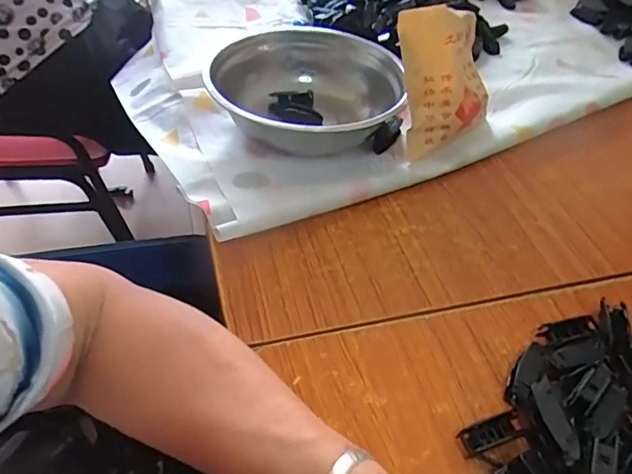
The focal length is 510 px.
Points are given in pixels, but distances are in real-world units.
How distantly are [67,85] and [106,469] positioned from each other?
1.783 ft

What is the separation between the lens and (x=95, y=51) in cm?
78.0

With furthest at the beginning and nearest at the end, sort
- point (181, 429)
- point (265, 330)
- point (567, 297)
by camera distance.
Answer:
point (567, 297) → point (265, 330) → point (181, 429)

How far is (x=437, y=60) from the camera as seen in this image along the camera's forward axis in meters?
0.472

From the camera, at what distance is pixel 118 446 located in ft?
2.245

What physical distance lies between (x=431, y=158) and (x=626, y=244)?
195 mm

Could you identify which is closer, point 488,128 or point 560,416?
point 560,416

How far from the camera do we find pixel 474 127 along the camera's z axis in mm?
554

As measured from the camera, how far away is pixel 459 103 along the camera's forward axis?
0.499m

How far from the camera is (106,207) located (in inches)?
37.80

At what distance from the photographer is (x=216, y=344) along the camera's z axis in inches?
11.68

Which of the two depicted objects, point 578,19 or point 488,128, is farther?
point 578,19

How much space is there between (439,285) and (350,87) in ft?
0.842

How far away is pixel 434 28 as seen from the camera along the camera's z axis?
45.8 cm

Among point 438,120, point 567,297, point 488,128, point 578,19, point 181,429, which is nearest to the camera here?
point 181,429

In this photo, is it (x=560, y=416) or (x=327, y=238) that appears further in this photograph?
(x=327, y=238)

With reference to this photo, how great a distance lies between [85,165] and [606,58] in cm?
83.0

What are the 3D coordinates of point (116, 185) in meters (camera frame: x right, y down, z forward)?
(-0.487, -0.127, 1.242)

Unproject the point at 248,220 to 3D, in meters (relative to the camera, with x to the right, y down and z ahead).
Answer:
(-0.055, -0.013, 0.416)

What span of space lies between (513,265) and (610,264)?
8.9cm

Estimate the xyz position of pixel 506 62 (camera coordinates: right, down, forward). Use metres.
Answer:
(0.255, -0.234, 0.681)

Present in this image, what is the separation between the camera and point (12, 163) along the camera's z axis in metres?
0.879

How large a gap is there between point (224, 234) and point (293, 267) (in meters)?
0.062
